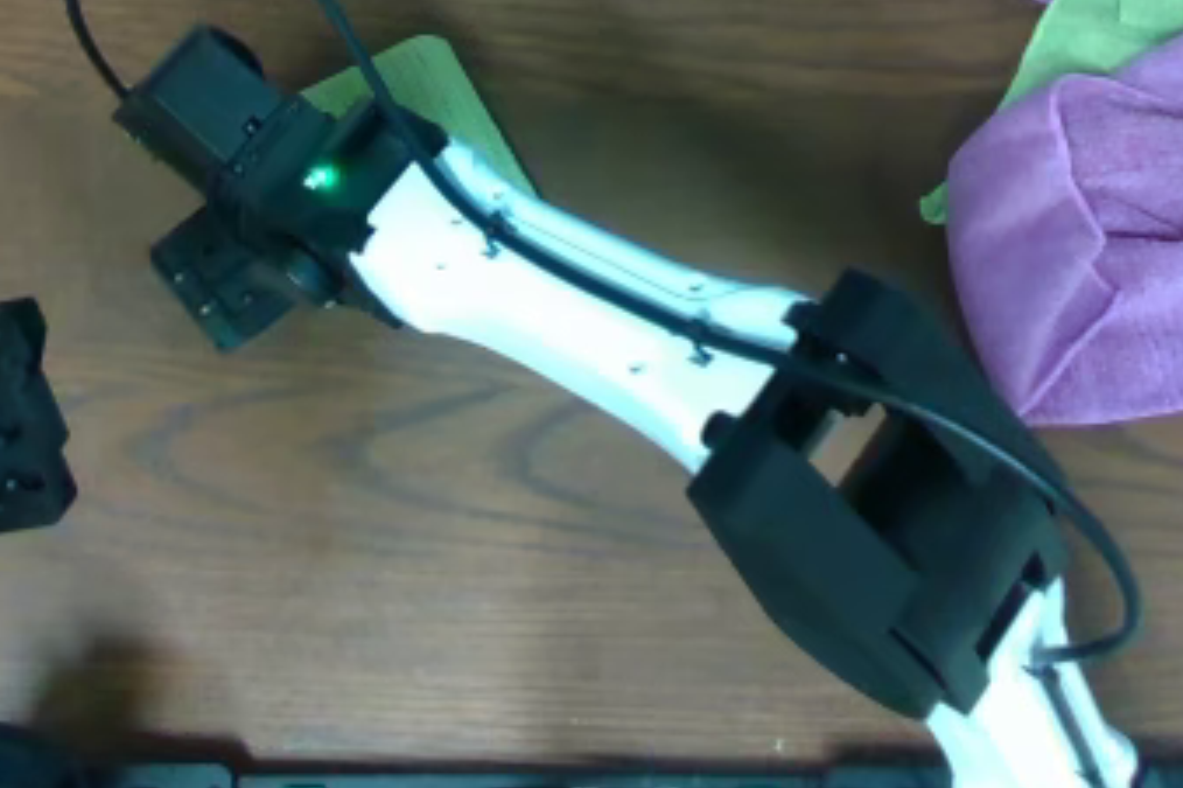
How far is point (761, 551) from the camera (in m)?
0.47
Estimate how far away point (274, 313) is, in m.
0.78
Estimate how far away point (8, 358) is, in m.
0.49
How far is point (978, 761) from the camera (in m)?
0.61
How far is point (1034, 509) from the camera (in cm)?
51.2
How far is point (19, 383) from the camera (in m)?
0.49
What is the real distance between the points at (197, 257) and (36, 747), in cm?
23.2
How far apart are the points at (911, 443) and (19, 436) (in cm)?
28.6
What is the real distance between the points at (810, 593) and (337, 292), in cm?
23.0
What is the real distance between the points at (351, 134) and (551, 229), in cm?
10.6
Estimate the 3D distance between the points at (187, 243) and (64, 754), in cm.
23.7
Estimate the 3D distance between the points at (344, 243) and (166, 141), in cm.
12.7
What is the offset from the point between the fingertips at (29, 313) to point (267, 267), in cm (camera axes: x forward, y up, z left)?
3.1, 1.6, -8.5
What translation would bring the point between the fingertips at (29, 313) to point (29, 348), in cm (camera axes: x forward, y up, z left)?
-8.9, -0.4, -2.6
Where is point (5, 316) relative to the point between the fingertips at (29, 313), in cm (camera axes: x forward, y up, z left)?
-9.3, 0.6, -1.9
